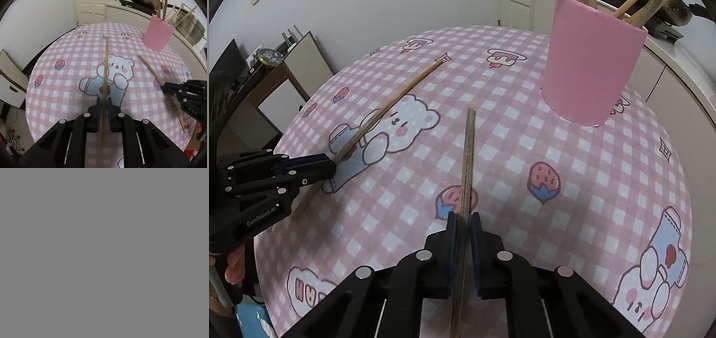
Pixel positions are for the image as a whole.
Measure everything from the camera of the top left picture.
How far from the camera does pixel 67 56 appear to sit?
0.175 metres

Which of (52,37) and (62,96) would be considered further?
(52,37)

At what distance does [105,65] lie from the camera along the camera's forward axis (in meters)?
0.166

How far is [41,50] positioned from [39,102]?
1.433 meters

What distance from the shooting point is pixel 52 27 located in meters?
0.930

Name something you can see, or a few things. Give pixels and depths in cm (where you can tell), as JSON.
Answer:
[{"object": "pink checked cloth", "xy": [64, 90], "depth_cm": 13.4}, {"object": "darker chopstick", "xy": [148, 67], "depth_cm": 17.4}, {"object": "light chopstick", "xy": [106, 64], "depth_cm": 16.8}, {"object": "pink cup", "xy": [157, 37], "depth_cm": 17.0}, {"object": "white cabinet", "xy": [7, 80]}, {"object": "steel pot", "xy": [191, 29]}]

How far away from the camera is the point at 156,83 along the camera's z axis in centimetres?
15.4

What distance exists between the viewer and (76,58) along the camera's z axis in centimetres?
17.2

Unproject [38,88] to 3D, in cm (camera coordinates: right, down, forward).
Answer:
(-14.3, 1.8, 13.0)

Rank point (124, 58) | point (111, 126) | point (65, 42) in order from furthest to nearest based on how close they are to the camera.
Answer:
1. point (65, 42)
2. point (124, 58)
3. point (111, 126)

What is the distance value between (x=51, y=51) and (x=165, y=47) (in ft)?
1.349

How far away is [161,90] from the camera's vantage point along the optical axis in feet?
0.479

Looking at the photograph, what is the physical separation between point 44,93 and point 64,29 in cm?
158.4

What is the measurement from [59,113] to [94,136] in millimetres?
68

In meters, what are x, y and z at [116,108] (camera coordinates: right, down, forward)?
(0.016, 0.036, 0.095)

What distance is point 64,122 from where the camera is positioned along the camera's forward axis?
2.51 inches

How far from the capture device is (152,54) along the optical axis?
0.202 meters

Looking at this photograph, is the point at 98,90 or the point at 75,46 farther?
the point at 75,46
